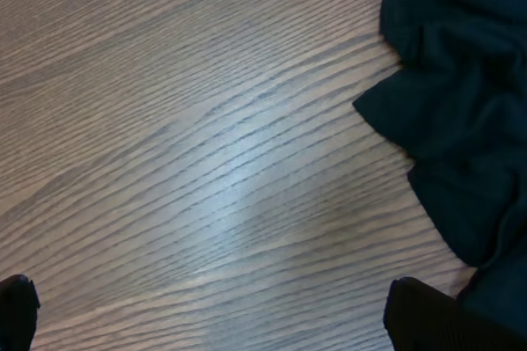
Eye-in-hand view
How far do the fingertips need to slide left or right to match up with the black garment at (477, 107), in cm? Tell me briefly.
17 cm to the right, more or less.
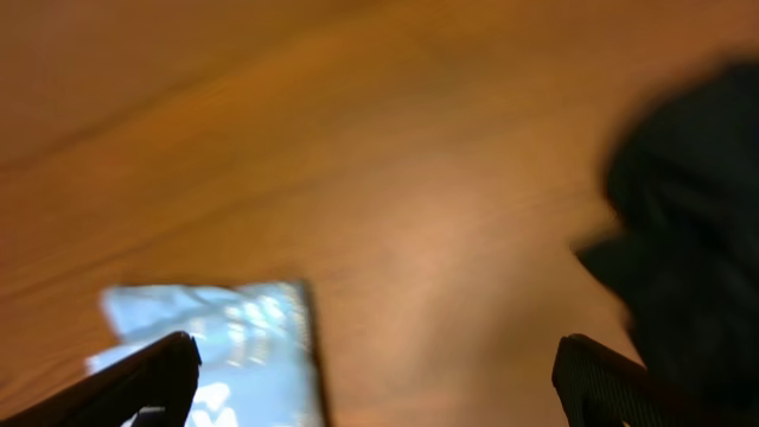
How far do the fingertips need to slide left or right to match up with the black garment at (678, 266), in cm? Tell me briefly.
22 cm to the right, more or less.
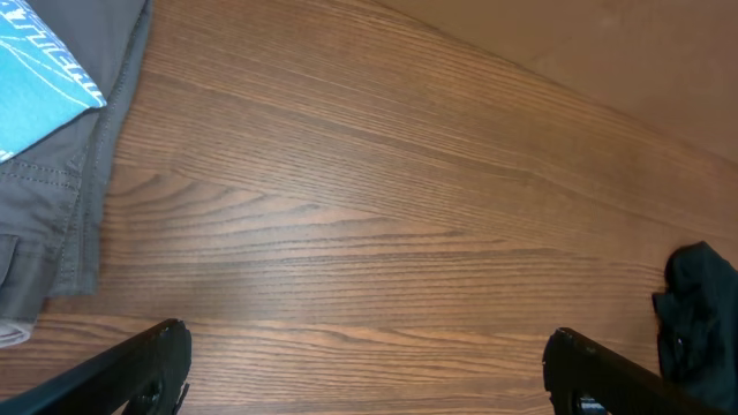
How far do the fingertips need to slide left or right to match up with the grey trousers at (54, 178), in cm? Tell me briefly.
20 cm to the left, more or less.
